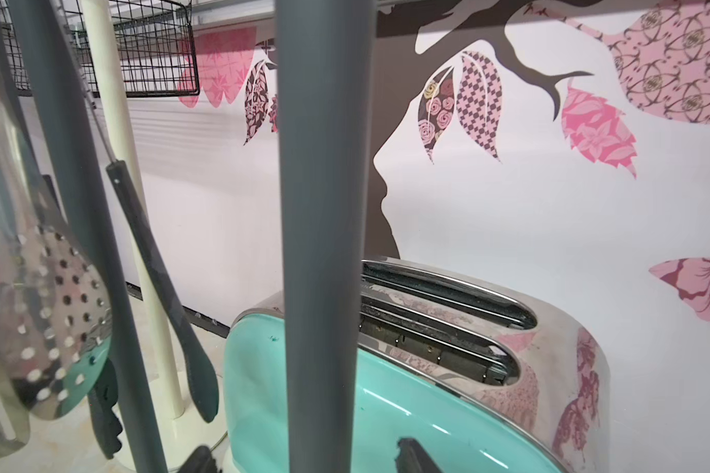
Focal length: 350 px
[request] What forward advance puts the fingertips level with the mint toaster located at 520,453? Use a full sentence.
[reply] Counting only the direction the gripper points, the mint toaster located at 520,453 is ahead of the jaw tips by 40 millimeters.
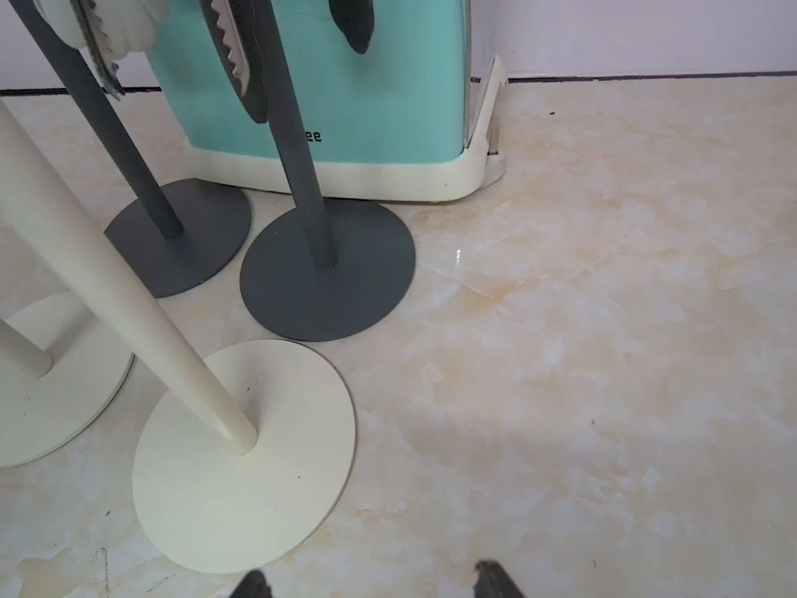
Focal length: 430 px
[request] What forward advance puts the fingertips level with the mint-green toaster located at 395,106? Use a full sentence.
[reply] Counting only the direction the gripper points, the mint-green toaster located at 395,106 is ahead of the jaw tips by 271 millimeters.
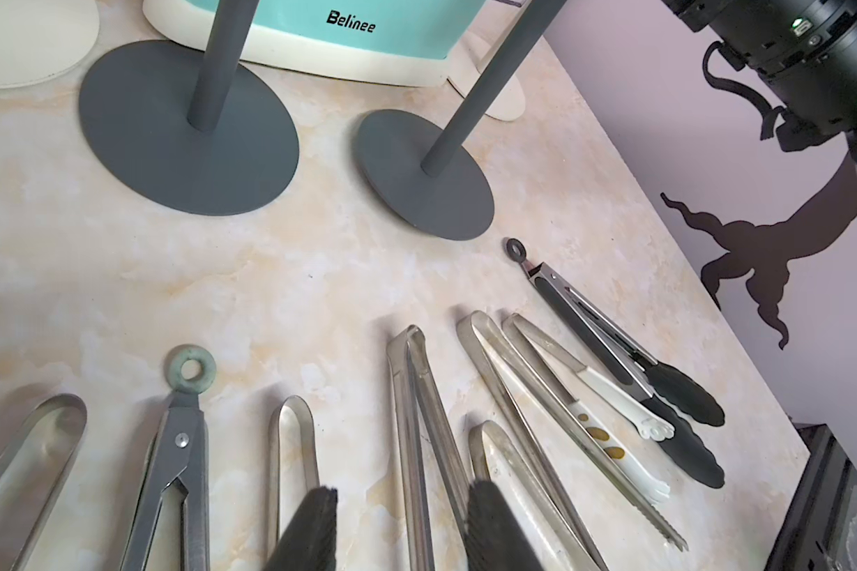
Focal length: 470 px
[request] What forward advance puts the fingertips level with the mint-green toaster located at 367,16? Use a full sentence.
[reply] Counting only the direction the gripper points, the mint-green toaster located at 367,16 is ahead of the jaw tips by 344 millimeters.
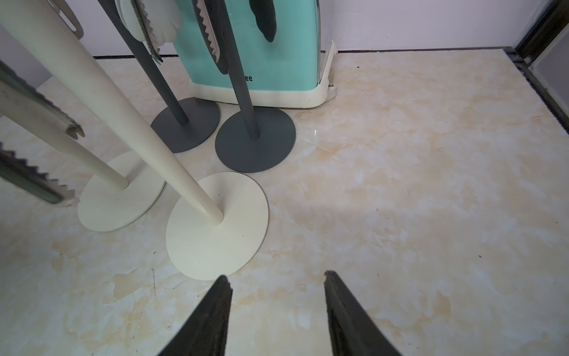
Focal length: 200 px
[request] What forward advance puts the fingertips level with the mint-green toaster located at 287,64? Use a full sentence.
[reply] Counting only the direction the gripper points, the mint-green toaster located at 287,64 is ahead of the jaw tips by 272 millimeters.
